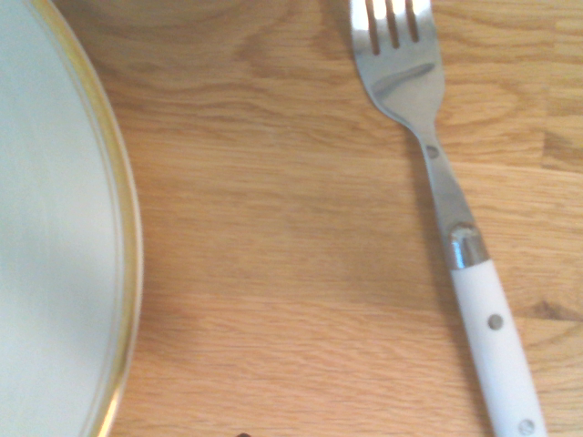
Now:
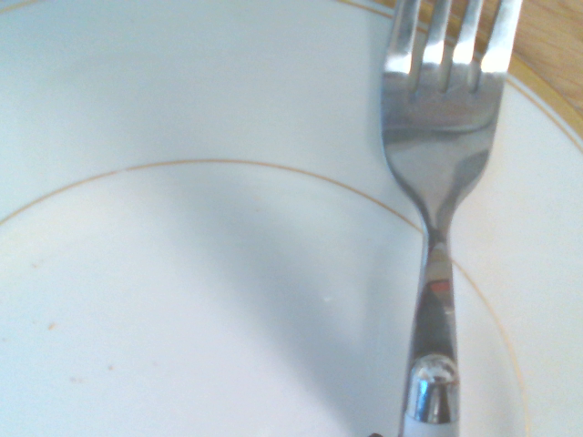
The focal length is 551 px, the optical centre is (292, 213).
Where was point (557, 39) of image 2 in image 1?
out of view
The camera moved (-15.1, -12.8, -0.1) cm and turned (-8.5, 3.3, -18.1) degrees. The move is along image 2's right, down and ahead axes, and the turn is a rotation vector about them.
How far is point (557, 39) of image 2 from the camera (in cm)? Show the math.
Same point in image 1: out of view, so can't triangulate
Estimated depth ~ 14.4 cm
